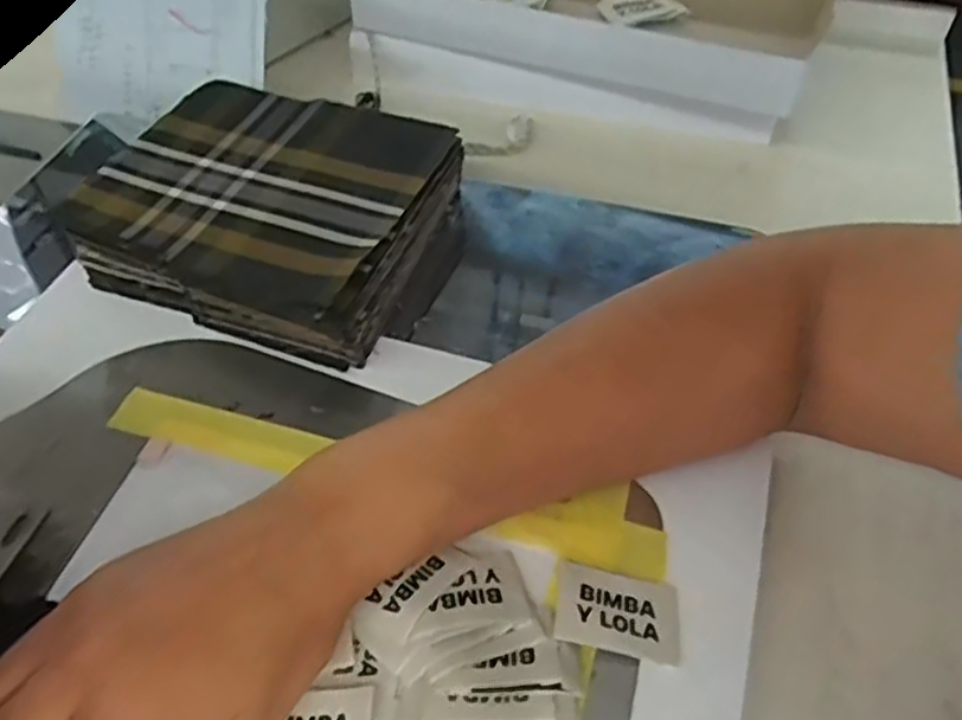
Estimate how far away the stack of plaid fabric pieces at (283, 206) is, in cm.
44.3
